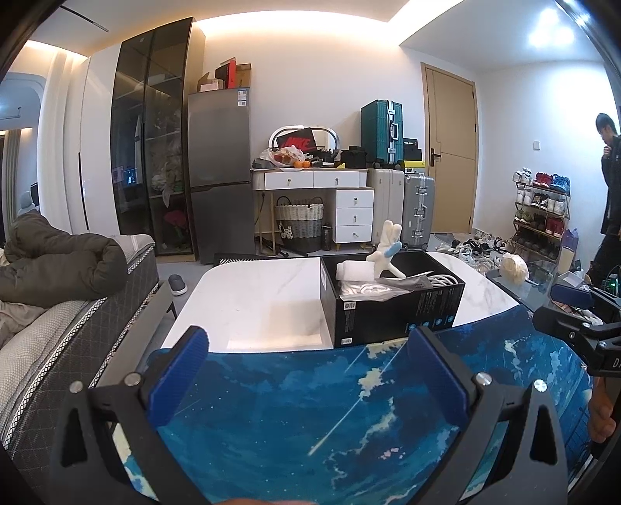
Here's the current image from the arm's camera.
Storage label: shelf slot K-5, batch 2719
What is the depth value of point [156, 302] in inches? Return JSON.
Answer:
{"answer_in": 37.7}
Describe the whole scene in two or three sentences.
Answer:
Dark gripper jaws with blue pads reach over a white table partly covered by a blue patterned mat, and an open black box holding white items sits on the table. A bed with a dark, bunched-up cover is on the left, and a grey fridge, a white desk, suitcases and a wooden door are along the back. On the right, a person in dark clothes stands near a rack of shoes, and part of another gripper is in view.
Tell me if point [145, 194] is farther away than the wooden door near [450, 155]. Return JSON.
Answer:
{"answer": false}
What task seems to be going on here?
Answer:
Possibly handling items at the table; the exact task isn't clear.
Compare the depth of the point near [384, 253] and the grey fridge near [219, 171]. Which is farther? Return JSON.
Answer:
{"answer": "grey fridge"}
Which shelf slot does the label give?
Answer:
K-5
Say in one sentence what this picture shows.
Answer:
A wide view of a lived-in room, with gripper jaws in the foreground over a table that has a blue patterned mat and a black box of items on it.
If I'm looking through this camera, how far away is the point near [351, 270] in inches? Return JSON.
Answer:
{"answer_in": 10.3}
